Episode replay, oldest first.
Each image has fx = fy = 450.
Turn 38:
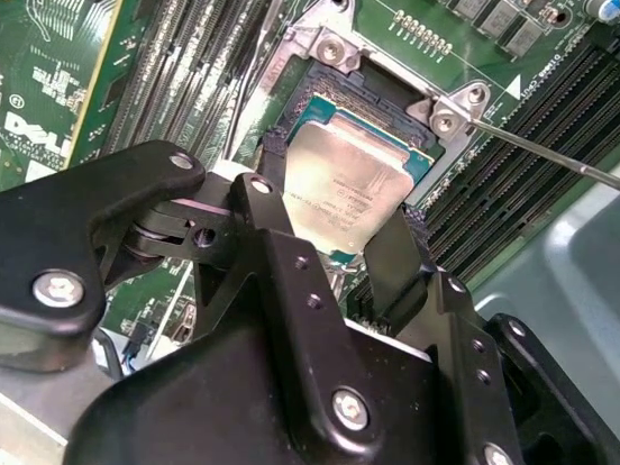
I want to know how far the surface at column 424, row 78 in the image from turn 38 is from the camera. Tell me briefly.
14.9 cm.
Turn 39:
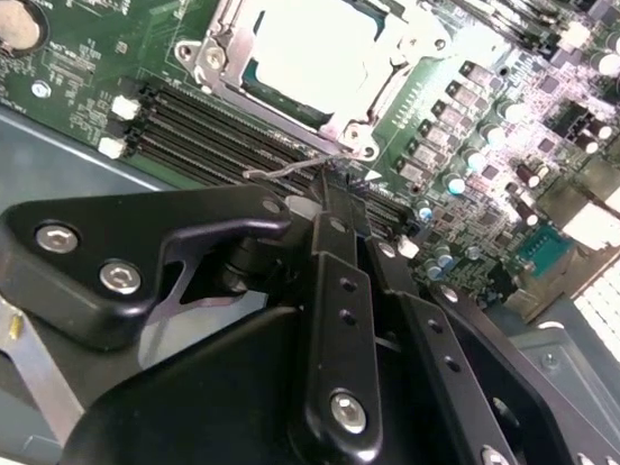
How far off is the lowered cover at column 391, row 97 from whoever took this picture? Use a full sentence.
The lowered cover at column 391, row 97 sits about 19.6 cm away.
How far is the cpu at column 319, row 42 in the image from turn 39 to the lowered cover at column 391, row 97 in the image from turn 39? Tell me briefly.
Roughly 4.0 cm in a straight line.
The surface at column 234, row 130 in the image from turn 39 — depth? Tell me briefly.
20.6 cm from the camera.
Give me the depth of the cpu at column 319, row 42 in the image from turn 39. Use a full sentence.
The camera is 18.0 cm from the cpu at column 319, row 42 in the image from turn 39.
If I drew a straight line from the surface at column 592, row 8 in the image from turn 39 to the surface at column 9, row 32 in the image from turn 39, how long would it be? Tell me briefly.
It comes to 23.1 cm.
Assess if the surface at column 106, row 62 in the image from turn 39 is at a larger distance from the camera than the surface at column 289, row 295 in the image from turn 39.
yes
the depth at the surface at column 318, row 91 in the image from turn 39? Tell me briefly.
19.1 cm.
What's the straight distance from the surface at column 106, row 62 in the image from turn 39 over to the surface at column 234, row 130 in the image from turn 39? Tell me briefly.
Just about 6.3 cm.
